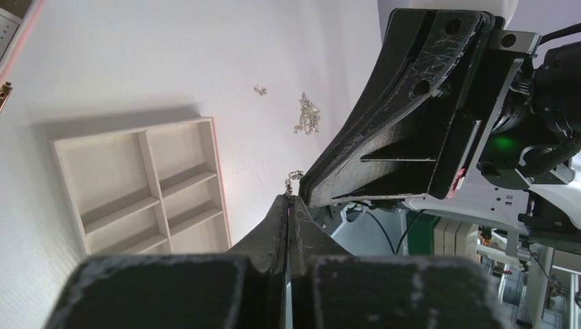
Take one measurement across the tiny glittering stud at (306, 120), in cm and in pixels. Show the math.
True span ≈ 6.2 cm
Edge pixels: (305, 133), (309, 101)
Span in pixels = √((309 − 305)² + (133 − 101)²) = 32 px
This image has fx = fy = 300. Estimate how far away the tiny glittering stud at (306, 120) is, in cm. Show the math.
Depth = focal length × true span ÷ span in pixels = 300 × 6.2 ÷ 32 = 58.1 cm
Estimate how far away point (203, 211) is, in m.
0.406
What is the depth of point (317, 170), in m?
0.148
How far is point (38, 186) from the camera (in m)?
0.276
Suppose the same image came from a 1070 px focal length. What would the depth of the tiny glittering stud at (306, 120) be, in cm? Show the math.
Depth = focal length × true span ÷ span in pixels = 1070 × 6.2 ÷ 32 = 207.3 cm
